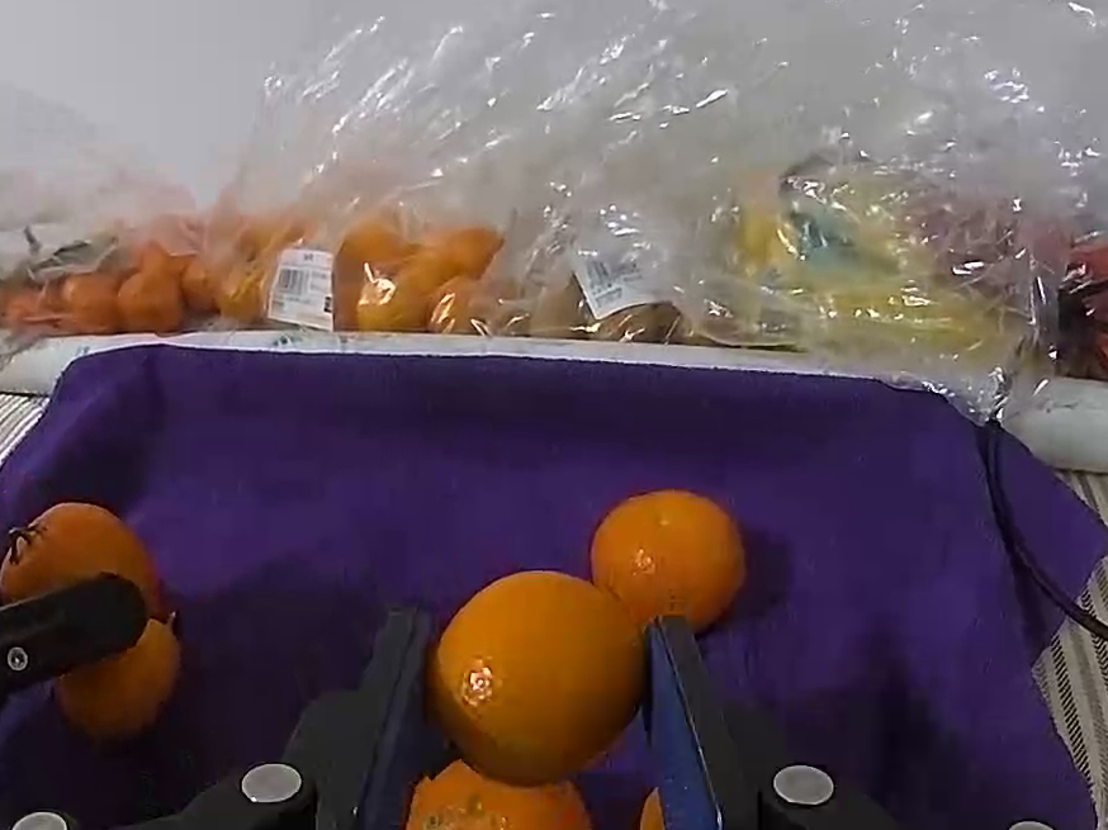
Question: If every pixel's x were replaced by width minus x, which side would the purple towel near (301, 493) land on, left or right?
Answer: right

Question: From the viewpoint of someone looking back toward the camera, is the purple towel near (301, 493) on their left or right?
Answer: right

